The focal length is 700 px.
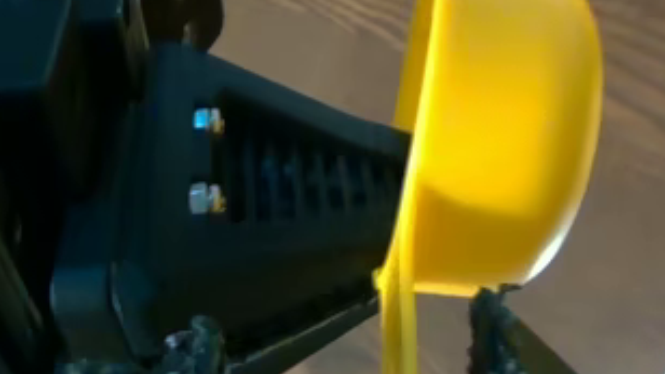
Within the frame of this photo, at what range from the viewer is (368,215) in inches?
5.27

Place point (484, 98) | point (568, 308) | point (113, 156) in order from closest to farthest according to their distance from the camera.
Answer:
point (484, 98), point (113, 156), point (568, 308)

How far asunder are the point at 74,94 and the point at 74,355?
0.04m

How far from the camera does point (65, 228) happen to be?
0.12 metres

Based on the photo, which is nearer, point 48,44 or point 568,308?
point 48,44

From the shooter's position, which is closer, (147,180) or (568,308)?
(147,180)

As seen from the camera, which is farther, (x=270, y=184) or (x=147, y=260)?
(x=270, y=184)

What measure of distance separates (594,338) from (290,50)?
379mm

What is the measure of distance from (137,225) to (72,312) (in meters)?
0.02

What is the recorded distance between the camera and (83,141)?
0.392 feet

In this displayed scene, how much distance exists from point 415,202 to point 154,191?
0.04m

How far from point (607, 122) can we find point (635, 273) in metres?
0.08

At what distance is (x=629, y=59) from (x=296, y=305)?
0.30 m

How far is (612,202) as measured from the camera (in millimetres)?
354

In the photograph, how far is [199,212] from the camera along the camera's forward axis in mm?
119

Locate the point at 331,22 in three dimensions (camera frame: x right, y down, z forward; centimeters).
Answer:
(-0.1, -13.9, 58.3)

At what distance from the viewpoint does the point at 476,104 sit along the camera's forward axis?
0.10 metres

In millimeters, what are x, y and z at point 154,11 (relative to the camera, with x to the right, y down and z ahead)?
(-42, -41, 160)

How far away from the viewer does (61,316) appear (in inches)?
4.43

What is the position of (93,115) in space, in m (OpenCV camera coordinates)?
(-0.043, -0.013, 0.126)

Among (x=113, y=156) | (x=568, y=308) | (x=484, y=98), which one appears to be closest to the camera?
(x=484, y=98)

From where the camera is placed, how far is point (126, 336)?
0.12 m

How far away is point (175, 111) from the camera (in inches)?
5.18
